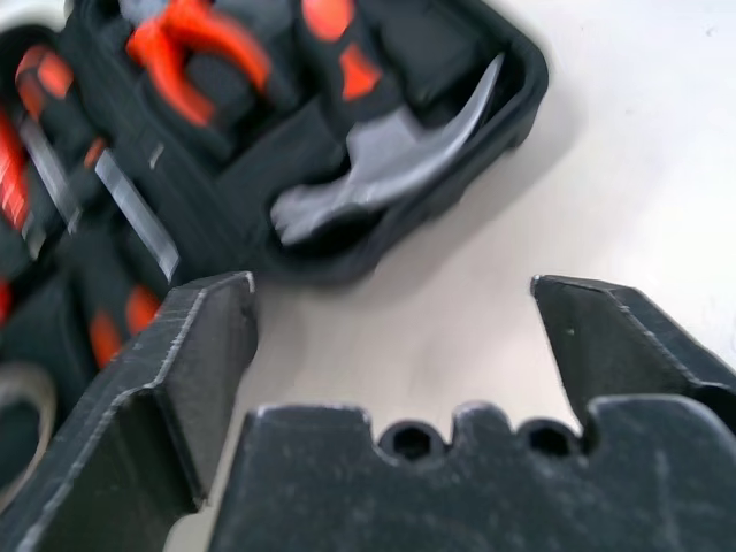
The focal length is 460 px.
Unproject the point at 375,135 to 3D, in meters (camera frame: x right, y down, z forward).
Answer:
(0.004, -0.054, 0.170)

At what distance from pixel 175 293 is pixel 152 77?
172 mm

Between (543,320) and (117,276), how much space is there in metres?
0.153

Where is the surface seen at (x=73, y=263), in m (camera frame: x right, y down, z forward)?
(-0.116, -0.006, 0.178)

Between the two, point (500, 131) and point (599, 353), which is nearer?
point (599, 353)

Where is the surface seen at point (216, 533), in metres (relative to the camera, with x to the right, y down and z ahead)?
(-0.014, 0.024, 0.043)

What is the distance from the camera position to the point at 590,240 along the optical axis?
0.167m

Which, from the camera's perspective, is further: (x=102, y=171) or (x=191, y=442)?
(x=102, y=171)

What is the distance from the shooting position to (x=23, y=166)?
205 mm

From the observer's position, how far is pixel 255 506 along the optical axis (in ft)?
0.142

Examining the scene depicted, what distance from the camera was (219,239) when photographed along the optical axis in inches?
6.90

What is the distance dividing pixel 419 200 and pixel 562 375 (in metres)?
0.083

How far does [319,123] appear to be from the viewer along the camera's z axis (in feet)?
0.586

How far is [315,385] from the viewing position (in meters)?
0.164

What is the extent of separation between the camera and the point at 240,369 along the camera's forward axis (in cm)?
9.4

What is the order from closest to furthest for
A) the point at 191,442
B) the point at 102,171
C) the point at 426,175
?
1. the point at 191,442
2. the point at 426,175
3. the point at 102,171

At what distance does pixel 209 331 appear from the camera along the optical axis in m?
0.073

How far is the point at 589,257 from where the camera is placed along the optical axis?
0.540 feet

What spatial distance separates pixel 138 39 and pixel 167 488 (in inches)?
8.79

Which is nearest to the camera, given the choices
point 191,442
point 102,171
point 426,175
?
point 191,442

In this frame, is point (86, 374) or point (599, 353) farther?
point (86, 374)

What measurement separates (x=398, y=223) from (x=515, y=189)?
5.4 centimetres

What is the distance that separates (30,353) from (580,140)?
22.7 cm
